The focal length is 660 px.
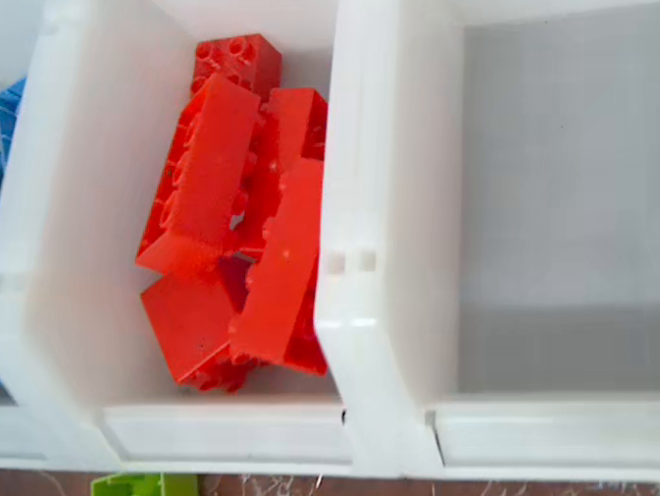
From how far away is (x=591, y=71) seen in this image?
0.247 metres

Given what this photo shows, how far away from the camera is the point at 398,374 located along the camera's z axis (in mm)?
193

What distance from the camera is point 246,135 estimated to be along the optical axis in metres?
0.263

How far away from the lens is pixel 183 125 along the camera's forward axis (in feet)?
0.915

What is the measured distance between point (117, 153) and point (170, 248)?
0.044 metres

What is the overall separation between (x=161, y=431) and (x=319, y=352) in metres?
0.061

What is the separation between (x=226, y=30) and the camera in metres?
0.305

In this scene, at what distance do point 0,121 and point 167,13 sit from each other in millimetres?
107

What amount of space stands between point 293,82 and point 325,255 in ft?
0.455

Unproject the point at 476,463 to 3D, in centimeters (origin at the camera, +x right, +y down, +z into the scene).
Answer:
(4.6, 6.2, 20.6)

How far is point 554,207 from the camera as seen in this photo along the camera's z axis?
24.2cm

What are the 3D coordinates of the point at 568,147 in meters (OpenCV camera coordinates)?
(0.093, -0.037, 0.245)

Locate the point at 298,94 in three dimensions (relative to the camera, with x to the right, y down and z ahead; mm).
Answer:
(-10, -57, 272)

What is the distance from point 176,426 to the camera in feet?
0.820

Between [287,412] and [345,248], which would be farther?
[287,412]

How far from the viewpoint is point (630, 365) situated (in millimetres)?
218

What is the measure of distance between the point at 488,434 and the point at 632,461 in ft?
0.142

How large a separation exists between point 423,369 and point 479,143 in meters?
0.096

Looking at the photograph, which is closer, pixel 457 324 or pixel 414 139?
pixel 414 139

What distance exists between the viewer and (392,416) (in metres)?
0.205
